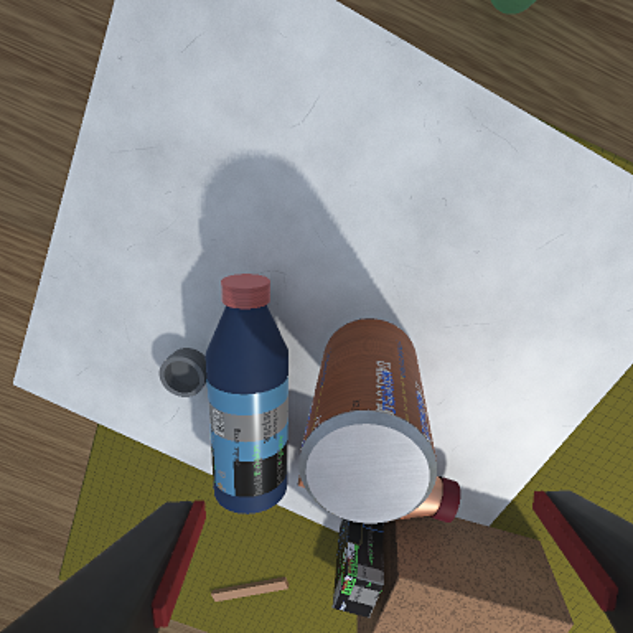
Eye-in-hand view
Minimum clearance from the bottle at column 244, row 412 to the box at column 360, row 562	5.4 cm
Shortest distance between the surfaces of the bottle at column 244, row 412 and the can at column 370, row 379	2.1 cm
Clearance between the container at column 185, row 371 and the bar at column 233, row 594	20.4 cm
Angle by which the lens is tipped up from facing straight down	23 degrees
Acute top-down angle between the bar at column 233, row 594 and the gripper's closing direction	19 degrees
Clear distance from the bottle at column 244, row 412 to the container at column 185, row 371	1.0 cm
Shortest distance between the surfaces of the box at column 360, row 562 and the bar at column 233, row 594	8.2 cm
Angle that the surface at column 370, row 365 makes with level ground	90 degrees
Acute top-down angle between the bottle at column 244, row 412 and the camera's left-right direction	88 degrees
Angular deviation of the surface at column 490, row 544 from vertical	0 degrees
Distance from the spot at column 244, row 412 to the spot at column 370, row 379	9.8 cm
